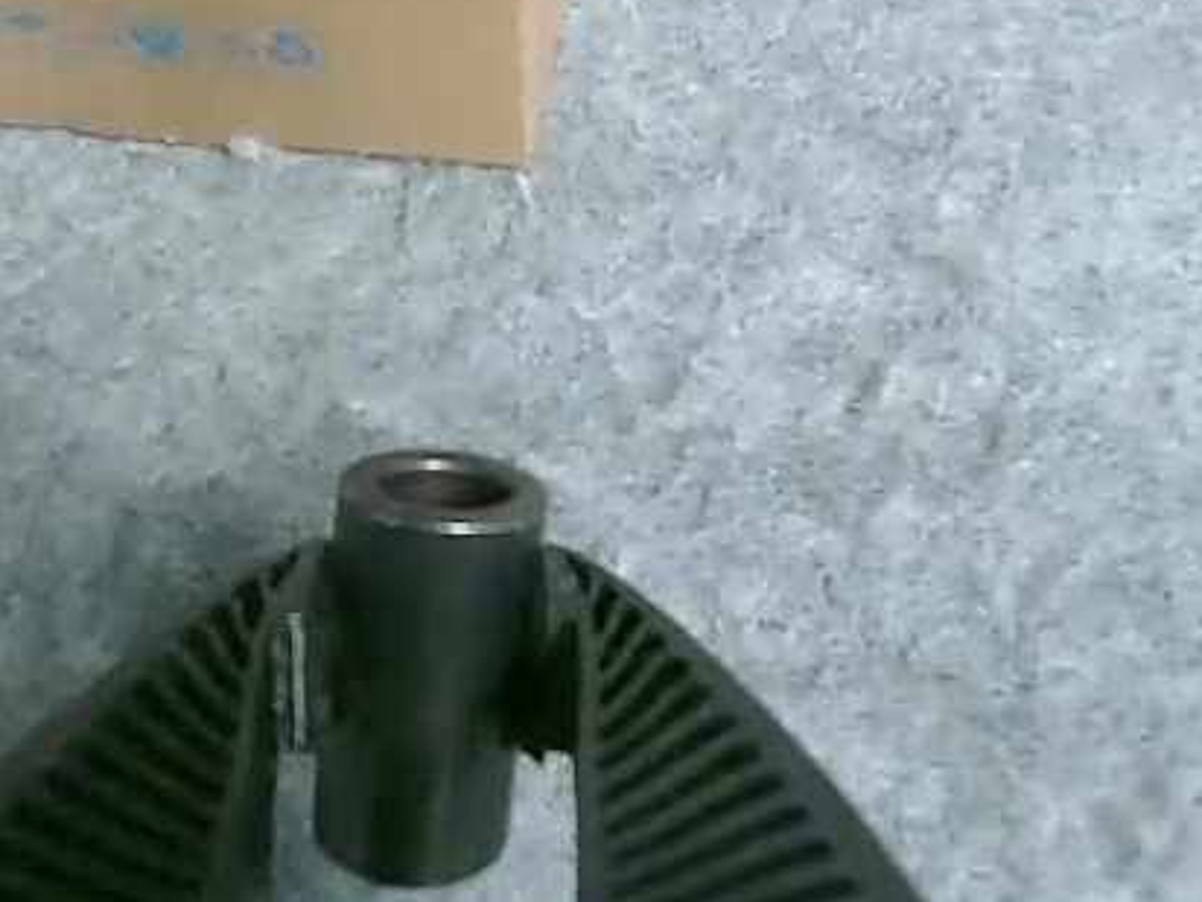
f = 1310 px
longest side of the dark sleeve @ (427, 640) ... 4.1 centimeters
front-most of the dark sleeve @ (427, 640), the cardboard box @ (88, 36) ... The dark sleeve
